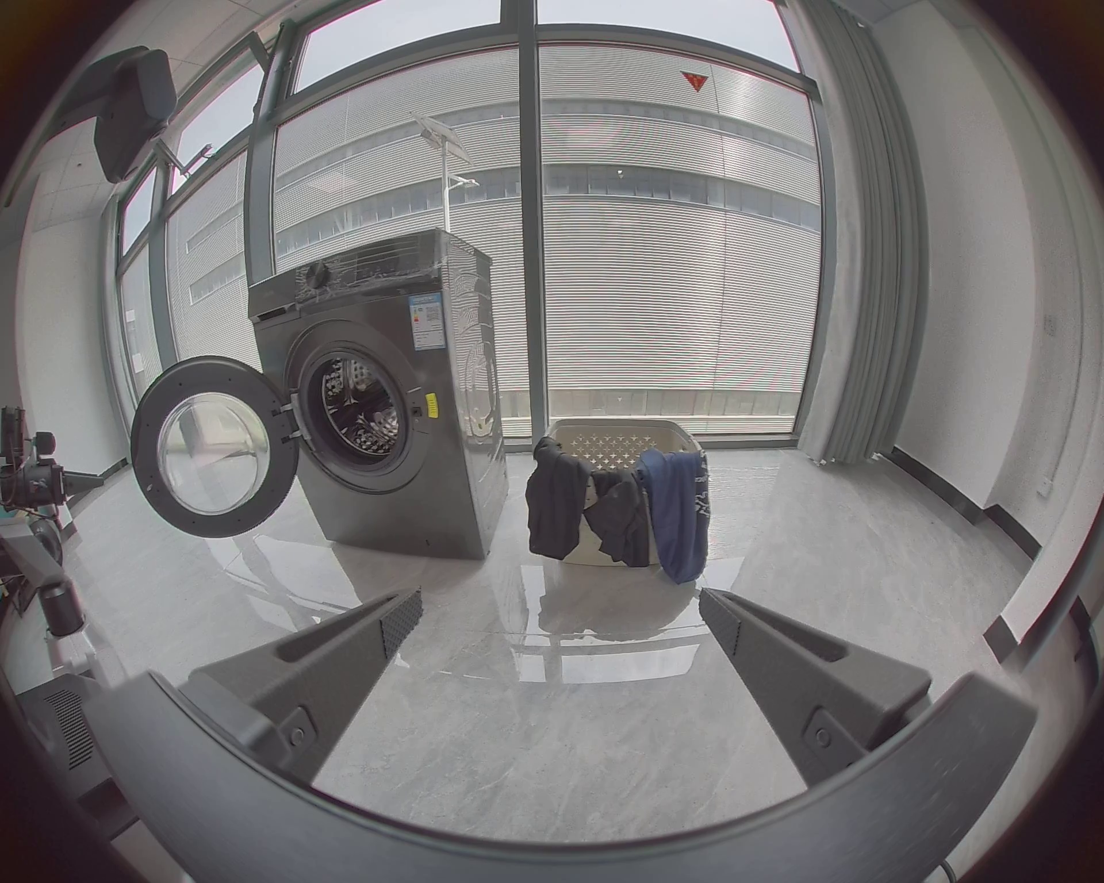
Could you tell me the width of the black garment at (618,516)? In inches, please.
roughly 5.5 inches
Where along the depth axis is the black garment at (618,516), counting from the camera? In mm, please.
The camera is 637 millimeters from the black garment at (618,516).
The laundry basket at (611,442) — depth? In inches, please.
Close to 35.3 inches.
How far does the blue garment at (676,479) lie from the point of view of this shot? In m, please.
The camera is 0.618 meters from the blue garment at (676,479).
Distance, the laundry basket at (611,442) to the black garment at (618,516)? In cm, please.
It's about 30.6 centimeters.
